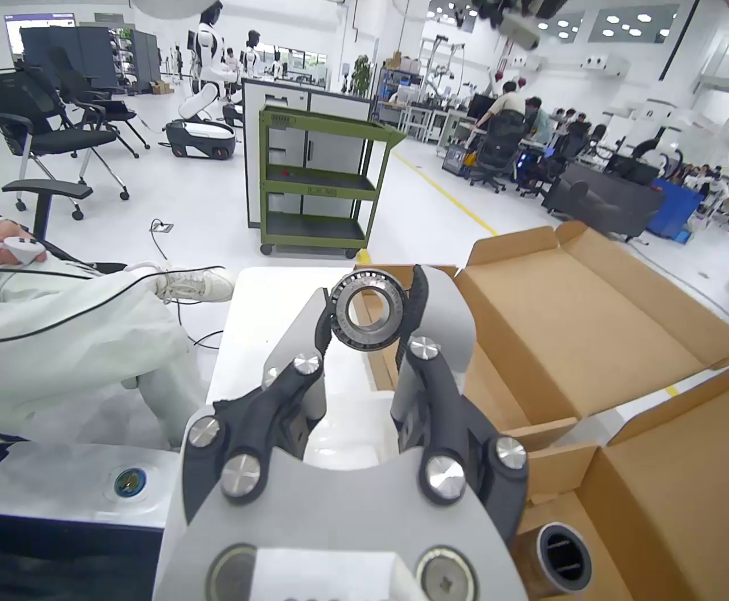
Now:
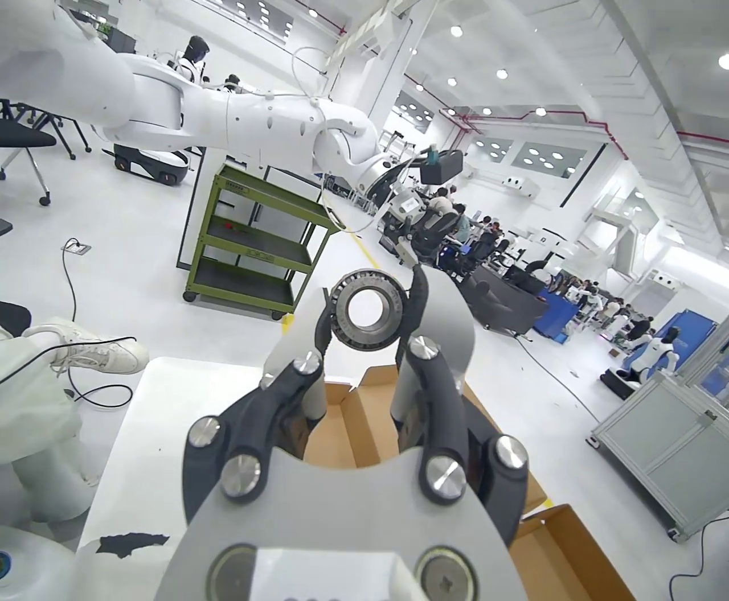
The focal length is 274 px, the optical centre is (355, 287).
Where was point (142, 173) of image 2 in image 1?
[197, 154]
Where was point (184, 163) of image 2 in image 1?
[231, 133]
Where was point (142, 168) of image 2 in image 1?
[196, 149]
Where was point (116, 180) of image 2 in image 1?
[177, 166]
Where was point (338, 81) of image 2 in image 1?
[359, 4]
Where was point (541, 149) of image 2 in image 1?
[623, 14]
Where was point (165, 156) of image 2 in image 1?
[212, 130]
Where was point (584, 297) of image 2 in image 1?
[705, 186]
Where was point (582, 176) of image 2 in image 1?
[680, 37]
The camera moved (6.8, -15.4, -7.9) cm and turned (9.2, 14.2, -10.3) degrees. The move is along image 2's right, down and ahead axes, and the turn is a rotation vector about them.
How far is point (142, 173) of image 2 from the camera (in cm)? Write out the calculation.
Same point in image 1: (197, 154)
Lens distortion: too large to triangulate
Estimated depth: about 265.8 cm
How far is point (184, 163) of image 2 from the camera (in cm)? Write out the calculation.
Same point in image 1: (231, 133)
Lens distortion: small
Without the rotation = (231, 133) rotated by (-9.2, -14.2, 10.3) degrees = (182, 144)
Parallax in y = 144 - 163 = -19 px
Pixels from centre = 144 - 287 = -143 px
Depth = (focal length * move down - pixels from centre * move ahead) / parallax = (274 * (-15.4) - (-143) * (-7.9)) / (-19) = (-4219.6 - 1129.7) / (-19) = -5349.3 / (-19) = 281.5 cm
